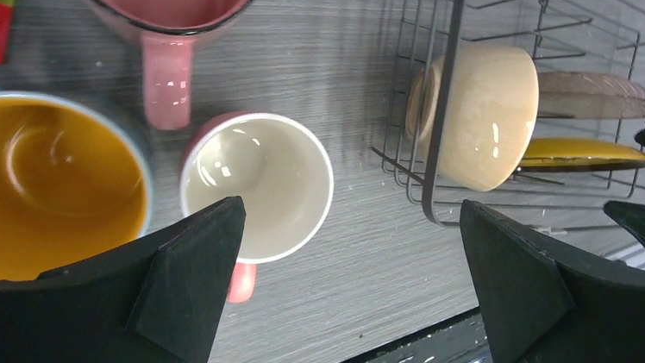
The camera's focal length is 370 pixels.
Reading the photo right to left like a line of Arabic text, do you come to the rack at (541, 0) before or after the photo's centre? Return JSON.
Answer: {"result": "before"}
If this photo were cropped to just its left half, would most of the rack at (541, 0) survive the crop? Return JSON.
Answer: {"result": "no"}
